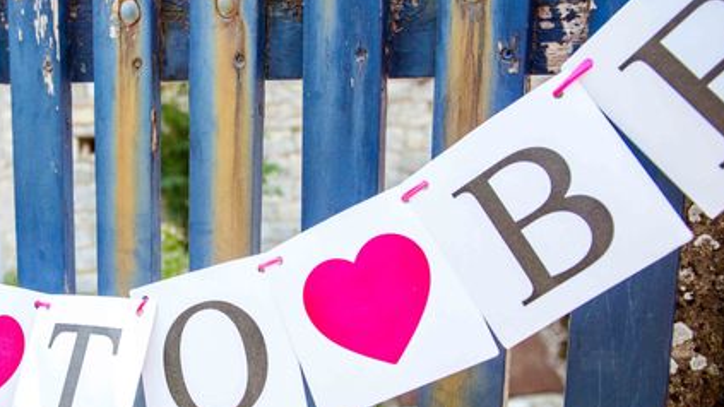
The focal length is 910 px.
In this photo, of the spot at 166,24 and the white paper square @ 528,197, the more distant one is the spot at 166,24.
Going straight from the white paper square @ 528,197 to the spot at 322,344 covers 0.17 meters.
The spot at 452,192 appears at a camera distance of 0.59 meters.
Measured from the camera, the spot at 695,269 is 0.62 meters away.
The range from the camera to the spot at 322,344 is 0.62 meters.
As the crow flies, the spot at 166,24 to the spot at 452,192 is 0.27 meters.
